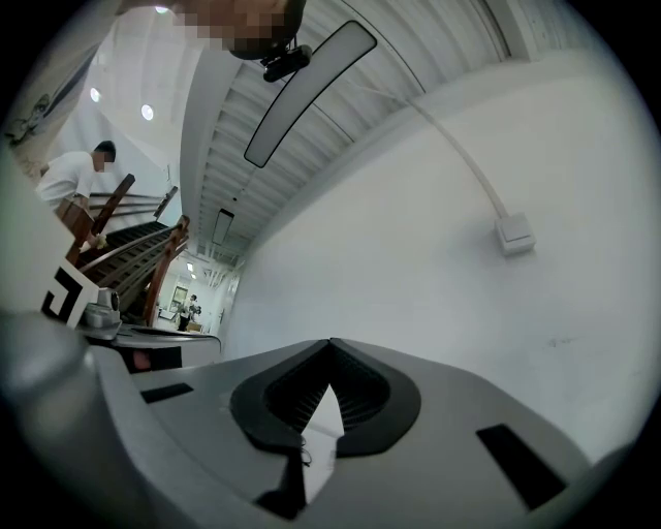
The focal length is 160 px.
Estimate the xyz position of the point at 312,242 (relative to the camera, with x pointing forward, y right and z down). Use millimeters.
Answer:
(991, -121, -137)

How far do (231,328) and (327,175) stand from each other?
7.537ft

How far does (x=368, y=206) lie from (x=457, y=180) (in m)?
0.394

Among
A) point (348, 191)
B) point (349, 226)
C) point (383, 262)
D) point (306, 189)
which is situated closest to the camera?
point (383, 262)

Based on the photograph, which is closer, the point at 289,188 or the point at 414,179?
the point at 414,179

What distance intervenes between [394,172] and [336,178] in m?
0.536

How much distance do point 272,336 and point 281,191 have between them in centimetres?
158.4

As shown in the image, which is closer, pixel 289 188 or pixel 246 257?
pixel 289 188

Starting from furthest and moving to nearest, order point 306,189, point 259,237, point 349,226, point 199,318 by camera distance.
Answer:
point 199,318
point 259,237
point 306,189
point 349,226

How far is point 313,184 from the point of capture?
1399 millimetres

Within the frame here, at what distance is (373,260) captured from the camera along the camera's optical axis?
58.5 centimetres

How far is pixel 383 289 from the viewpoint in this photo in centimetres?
51.0

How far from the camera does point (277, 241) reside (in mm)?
1576

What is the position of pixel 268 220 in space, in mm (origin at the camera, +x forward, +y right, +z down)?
(2300, -990, -674)

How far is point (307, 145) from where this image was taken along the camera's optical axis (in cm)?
120.3

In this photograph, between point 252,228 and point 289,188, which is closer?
point 289,188

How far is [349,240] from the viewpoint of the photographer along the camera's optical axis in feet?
2.385

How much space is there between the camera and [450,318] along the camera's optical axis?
0.329 metres

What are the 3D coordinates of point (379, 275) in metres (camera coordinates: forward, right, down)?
(0.542, 0.173, 0.042)

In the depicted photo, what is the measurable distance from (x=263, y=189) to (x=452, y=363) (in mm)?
2160

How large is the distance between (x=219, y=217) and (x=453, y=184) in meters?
2.359

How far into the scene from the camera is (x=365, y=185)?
2.588 feet

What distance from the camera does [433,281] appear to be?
1.301 feet
